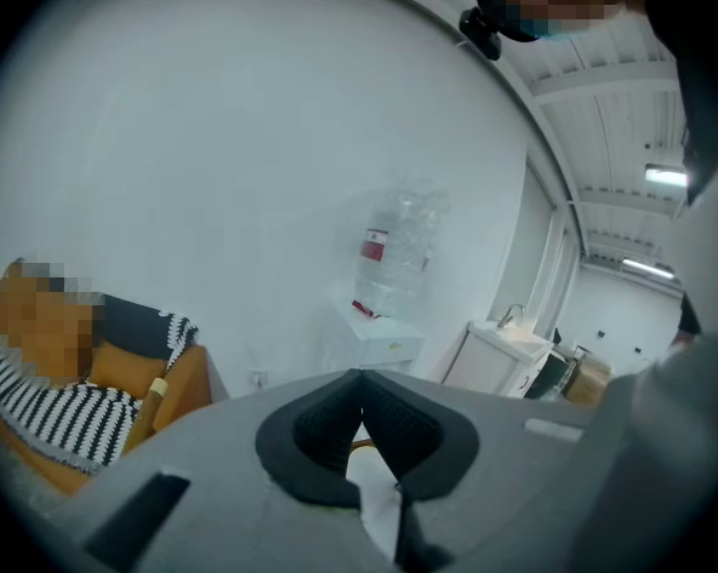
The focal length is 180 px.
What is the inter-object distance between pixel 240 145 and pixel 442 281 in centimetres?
114.6

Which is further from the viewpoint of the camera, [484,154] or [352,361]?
[484,154]

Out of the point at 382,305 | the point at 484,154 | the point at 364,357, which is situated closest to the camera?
the point at 364,357

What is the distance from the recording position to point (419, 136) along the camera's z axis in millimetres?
702

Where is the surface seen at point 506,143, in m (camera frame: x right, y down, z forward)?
(1.107, -1.073, 0.926)

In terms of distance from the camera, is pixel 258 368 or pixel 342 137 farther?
pixel 258 368

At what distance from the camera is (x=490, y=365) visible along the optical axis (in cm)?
105.6

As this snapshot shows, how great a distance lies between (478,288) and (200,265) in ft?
5.169

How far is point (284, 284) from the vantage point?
0.706 metres

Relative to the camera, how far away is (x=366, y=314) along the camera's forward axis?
660 mm

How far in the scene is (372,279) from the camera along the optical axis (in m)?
0.605

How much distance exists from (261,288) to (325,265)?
0.275m

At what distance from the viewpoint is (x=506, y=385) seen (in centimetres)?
93.1

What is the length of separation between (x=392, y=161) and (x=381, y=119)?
203 mm

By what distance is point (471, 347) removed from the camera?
47.47 inches

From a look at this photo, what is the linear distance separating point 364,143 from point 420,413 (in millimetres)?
862

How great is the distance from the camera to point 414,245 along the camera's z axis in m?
0.568

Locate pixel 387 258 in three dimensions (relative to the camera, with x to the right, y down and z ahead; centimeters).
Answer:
(9.1, -8.9, 57.4)

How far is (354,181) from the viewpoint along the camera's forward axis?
677 mm

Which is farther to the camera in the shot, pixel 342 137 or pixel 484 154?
pixel 484 154

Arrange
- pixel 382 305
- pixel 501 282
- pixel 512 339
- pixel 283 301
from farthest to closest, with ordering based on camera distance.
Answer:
pixel 501 282 → pixel 512 339 → pixel 283 301 → pixel 382 305

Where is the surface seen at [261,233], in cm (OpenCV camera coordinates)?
(-36.3, -19.7, 62.0)

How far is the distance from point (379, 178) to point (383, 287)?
0.475m
